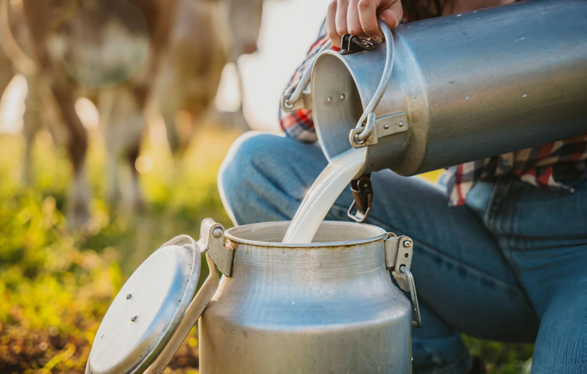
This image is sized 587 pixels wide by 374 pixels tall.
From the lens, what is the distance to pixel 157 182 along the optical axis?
4.31 meters

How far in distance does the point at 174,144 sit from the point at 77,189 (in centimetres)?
158

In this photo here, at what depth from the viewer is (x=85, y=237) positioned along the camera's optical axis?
2.91m

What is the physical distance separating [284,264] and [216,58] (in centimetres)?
451

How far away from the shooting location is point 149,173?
16.5ft

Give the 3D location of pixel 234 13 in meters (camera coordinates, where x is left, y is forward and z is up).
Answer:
(0.50, 5.33, 1.46)

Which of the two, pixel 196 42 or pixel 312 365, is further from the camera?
pixel 196 42

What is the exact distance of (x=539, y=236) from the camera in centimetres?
120

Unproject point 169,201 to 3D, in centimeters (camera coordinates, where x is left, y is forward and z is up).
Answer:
(72, 368, -9)

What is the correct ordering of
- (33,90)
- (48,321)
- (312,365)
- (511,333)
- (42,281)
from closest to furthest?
1. (312,365)
2. (511,333)
3. (48,321)
4. (42,281)
5. (33,90)

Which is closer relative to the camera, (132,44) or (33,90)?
(132,44)

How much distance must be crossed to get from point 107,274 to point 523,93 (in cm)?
161

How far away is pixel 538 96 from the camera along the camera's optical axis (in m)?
1.05

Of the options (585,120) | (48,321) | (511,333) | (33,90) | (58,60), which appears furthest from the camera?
(33,90)

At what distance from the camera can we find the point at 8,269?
2.29 metres

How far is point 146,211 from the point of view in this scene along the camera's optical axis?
3473mm

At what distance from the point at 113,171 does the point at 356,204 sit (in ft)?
9.10

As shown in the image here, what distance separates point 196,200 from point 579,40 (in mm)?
2664

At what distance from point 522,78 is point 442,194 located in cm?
43

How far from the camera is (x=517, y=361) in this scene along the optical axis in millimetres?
1635

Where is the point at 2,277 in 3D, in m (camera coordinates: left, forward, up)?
(1.00, 2.18, -0.31)

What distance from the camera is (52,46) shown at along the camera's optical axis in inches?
125
